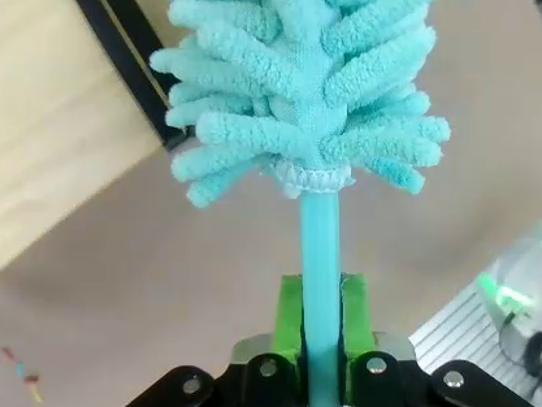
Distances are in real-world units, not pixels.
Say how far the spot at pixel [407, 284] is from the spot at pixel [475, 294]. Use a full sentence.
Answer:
The distance from the spot at pixel [407, 284] to the spot at pixel [475, 294] is 29.7 centimeters.
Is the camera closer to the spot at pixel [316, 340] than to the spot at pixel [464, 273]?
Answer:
yep
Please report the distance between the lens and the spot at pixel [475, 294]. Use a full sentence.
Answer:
The spot at pixel [475, 294] has a depth from the camera of 86.2 centimeters.
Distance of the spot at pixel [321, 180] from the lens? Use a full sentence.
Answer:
As far as I can tell, the spot at pixel [321, 180] is 10.8 centimeters from the camera.
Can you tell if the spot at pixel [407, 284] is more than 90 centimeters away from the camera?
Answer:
nope
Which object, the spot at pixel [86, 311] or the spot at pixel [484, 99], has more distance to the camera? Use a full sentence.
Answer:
Seen from the camera, of the spot at pixel [86, 311] and the spot at pixel [484, 99] the further one is the spot at pixel [484, 99].
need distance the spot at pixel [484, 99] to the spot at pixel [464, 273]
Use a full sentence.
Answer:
The vector from the spot at pixel [484, 99] to the spot at pixel [464, 273] has a length of 27.1 centimeters.
